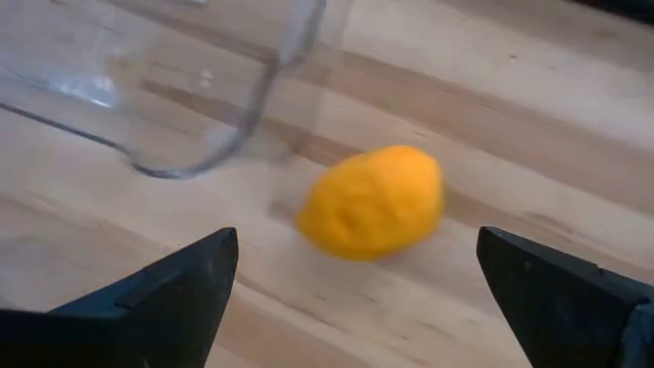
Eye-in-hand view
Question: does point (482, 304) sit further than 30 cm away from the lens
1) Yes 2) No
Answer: 2) No

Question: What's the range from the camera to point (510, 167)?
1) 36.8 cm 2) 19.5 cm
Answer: 2) 19.5 cm

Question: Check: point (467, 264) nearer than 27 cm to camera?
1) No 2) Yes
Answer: 2) Yes

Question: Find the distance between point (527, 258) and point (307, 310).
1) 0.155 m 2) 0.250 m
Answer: 1) 0.155 m

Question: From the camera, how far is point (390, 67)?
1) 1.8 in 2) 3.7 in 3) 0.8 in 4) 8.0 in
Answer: 4) 8.0 in

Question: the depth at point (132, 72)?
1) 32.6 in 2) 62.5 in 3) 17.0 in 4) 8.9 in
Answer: 4) 8.9 in

